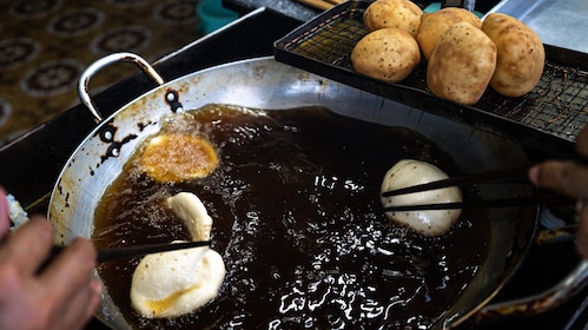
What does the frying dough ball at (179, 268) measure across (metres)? Roughly 0.093 meters.
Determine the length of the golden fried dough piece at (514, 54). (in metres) Roughly 0.097 meters.
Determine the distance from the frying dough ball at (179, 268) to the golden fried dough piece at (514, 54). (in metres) Roughly 0.468 meters.
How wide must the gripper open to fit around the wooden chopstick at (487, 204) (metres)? Roughly 0.007 meters.
